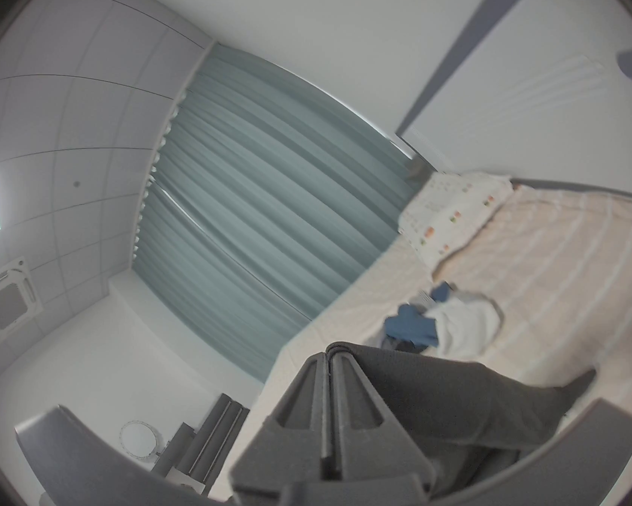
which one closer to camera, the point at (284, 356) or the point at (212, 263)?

The nearer one is the point at (284, 356).

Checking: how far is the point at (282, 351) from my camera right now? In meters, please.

Close to 1.72 m.

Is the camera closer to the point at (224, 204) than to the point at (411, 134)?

no

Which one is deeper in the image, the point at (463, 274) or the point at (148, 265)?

The point at (148, 265) is deeper.

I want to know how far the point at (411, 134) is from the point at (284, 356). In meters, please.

My estimate is 1.80 m.

